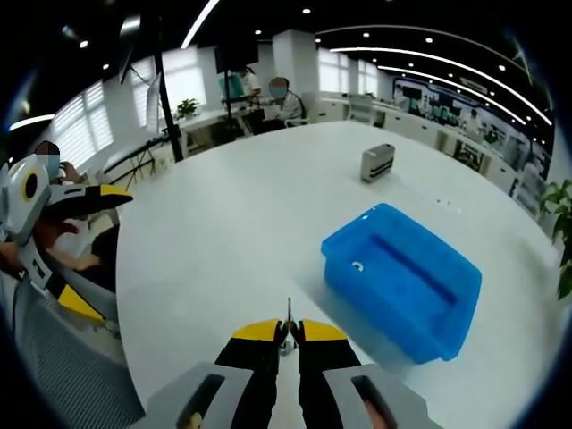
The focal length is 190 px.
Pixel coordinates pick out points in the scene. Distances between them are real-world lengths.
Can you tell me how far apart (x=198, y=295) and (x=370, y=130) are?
0.963 meters

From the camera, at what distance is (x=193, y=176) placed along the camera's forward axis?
44.4 centimetres

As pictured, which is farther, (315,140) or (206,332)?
(315,140)

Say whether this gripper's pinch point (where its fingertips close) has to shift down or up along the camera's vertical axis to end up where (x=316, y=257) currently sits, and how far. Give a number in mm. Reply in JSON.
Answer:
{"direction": "up", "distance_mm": 27}

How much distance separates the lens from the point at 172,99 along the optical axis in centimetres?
264.7

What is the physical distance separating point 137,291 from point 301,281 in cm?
22.8

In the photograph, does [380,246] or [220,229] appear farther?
[220,229]

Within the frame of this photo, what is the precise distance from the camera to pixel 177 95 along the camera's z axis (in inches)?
104.38

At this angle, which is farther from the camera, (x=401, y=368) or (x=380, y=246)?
(x=380, y=246)

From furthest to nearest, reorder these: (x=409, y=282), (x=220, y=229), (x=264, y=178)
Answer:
(x=264, y=178)
(x=220, y=229)
(x=409, y=282)

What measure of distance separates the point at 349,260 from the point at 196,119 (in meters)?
2.481

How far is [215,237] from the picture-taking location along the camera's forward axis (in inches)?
10.52

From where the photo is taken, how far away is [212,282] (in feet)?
0.687

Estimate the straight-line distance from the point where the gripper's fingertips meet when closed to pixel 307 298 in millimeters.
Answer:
69

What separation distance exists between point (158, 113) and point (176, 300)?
2.078ft

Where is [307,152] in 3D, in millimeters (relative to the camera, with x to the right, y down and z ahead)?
(54, -221, 509)

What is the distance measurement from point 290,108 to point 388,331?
232.8 cm

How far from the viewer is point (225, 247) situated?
0.828 ft

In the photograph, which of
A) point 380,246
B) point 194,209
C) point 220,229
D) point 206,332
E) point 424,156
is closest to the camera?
point 206,332

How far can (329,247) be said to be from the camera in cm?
17.8

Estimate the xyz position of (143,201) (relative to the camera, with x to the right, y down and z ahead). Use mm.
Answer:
(-368, -72, 377)

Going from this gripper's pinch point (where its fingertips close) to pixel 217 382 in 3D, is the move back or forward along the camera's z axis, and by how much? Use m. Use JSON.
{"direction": "back", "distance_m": 0.078}

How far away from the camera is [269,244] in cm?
25.3

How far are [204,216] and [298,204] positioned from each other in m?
0.164

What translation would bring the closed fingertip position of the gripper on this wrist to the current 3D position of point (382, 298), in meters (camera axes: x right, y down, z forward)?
(0.072, -0.006, 0.008)

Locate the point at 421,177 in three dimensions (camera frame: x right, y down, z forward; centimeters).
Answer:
(35.3, -13.8, 39.8)

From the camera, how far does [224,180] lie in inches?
16.01
